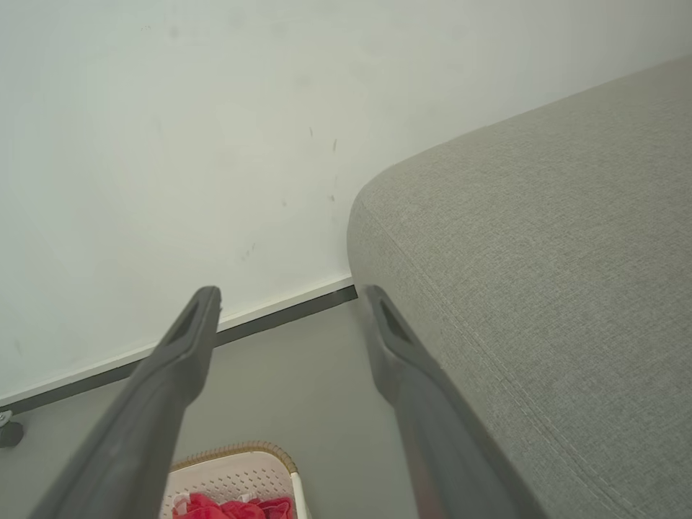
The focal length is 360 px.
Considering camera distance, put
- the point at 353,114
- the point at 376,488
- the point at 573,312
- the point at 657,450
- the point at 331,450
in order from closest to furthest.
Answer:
the point at 657,450 → the point at 573,312 → the point at 376,488 → the point at 331,450 → the point at 353,114

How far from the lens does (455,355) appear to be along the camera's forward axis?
0.283 m

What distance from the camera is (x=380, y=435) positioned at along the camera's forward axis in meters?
0.548

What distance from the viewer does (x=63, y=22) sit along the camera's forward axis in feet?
1.494

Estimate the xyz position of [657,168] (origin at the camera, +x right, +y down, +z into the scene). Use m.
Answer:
(0.253, -0.074, 0.309)

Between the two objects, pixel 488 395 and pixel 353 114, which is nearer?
pixel 488 395

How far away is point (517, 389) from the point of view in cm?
23.3

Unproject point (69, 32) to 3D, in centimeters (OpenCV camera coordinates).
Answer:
(-39.6, -33.2, 46.3)

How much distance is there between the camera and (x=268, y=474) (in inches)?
17.06

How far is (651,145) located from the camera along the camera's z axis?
337 mm

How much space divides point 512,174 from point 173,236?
0.567 meters

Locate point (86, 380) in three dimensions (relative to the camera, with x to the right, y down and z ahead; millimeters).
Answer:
(-641, 297, 762)

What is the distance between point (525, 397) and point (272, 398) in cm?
53.2

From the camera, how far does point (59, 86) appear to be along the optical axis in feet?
1.601

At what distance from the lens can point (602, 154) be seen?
35.0 centimetres

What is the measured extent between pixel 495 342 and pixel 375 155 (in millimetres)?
478

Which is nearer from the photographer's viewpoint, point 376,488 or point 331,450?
point 376,488

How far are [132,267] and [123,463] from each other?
28.26 inches

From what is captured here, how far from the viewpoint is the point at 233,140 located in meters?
0.591

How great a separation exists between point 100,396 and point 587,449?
2.996 ft

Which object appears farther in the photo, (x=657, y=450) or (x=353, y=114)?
(x=353, y=114)

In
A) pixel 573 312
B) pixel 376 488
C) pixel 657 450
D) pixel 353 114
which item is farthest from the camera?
pixel 353 114

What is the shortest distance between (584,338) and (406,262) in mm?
174
